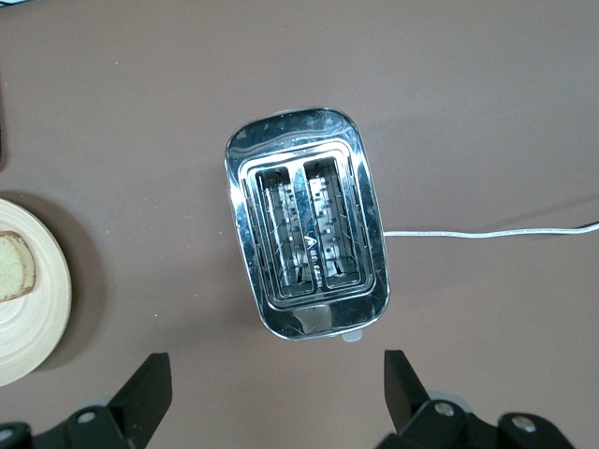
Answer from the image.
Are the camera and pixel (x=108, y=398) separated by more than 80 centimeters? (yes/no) No
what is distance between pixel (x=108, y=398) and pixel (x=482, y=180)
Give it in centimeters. ~70.5 centimeters
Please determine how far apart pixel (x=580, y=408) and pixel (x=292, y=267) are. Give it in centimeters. ~54.1 centimeters
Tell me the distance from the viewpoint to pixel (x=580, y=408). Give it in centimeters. ~58.7 centimeters
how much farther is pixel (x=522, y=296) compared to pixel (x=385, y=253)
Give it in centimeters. ~17.6 centimeters
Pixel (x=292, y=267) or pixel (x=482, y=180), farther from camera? Pixel (x=482, y=180)
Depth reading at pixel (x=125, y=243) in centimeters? ~57.8 centimeters
